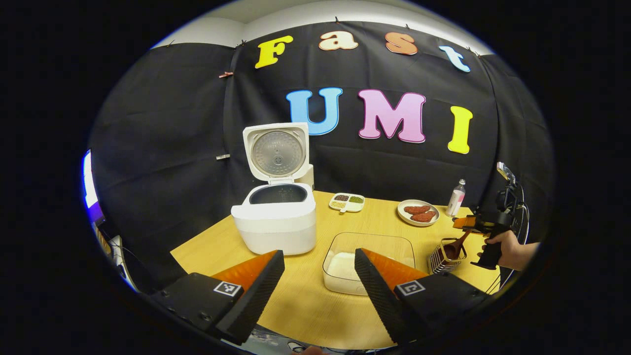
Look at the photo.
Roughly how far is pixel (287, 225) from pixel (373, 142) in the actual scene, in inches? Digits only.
25.3
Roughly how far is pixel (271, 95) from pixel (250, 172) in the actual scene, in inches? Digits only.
24.3
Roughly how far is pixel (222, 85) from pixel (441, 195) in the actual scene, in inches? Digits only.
66.5
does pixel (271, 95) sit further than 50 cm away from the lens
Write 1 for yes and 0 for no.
1
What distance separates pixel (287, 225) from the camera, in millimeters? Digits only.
362
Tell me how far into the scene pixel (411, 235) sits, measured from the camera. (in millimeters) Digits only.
482
